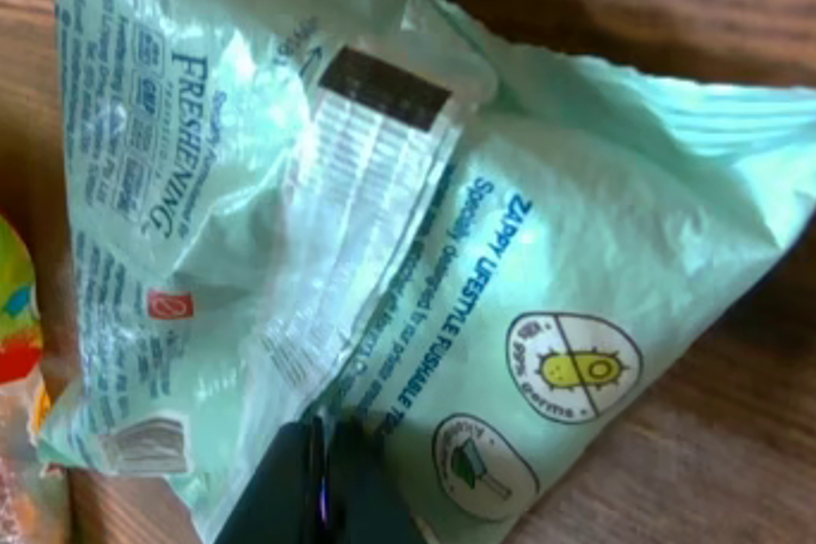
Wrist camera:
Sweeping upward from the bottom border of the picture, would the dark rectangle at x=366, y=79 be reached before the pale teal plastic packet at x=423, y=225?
No.
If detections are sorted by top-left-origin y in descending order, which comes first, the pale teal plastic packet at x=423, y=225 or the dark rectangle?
The pale teal plastic packet.
